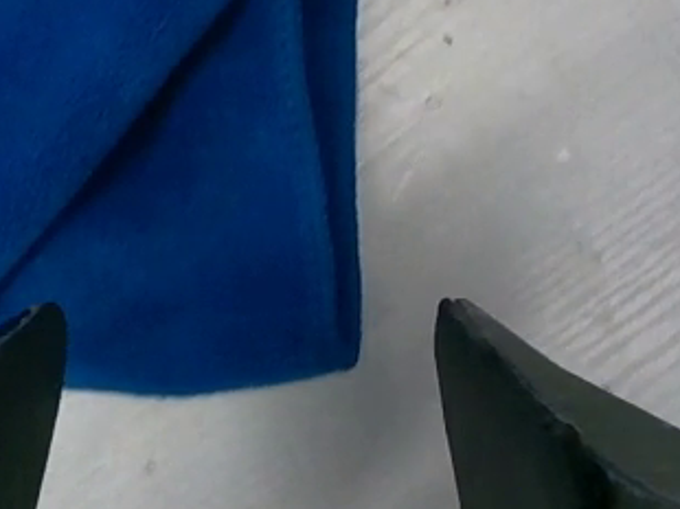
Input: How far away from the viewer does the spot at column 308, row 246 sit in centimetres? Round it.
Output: The spot at column 308, row 246 sits about 18 centimetres away.
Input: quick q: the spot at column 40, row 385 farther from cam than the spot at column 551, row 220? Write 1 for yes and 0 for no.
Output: 0
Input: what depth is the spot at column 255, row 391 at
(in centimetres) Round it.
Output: Around 20 centimetres.
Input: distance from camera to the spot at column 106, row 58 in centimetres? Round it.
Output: The camera is 16 centimetres from the spot at column 106, row 58.
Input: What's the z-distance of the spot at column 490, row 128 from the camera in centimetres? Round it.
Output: The depth is 18 centimetres.
